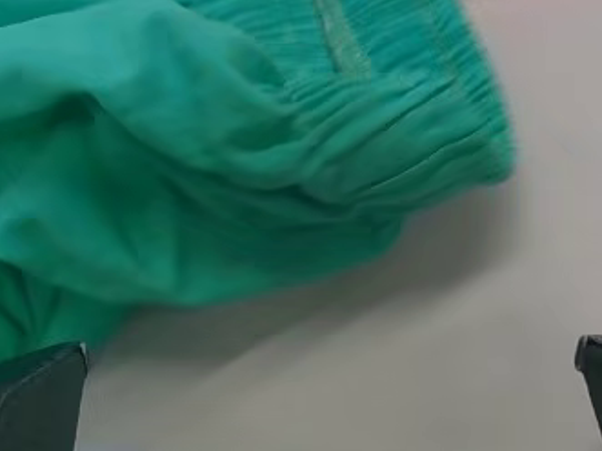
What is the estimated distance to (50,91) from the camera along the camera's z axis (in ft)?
0.41

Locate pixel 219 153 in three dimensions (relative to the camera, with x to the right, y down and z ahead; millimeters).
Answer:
(-15, -13, 132)

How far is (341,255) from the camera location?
0.15 meters

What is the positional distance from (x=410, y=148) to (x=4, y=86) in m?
0.07

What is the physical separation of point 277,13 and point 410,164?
0.05 metres

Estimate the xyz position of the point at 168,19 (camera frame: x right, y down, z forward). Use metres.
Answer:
(-0.024, -0.037, 0.133)

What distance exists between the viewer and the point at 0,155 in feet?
0.47

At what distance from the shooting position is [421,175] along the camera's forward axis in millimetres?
136

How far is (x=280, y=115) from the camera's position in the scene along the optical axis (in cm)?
13.2

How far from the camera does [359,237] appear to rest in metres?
0.15

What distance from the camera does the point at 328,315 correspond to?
15.7 cm

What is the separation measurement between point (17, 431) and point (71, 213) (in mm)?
75

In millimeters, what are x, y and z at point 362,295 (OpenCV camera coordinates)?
(13, 15, 155)

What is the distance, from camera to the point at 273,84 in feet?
0.45

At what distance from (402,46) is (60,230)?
0.08 meters

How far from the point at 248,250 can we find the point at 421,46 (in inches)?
2.20

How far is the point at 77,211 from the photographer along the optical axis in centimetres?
14.2
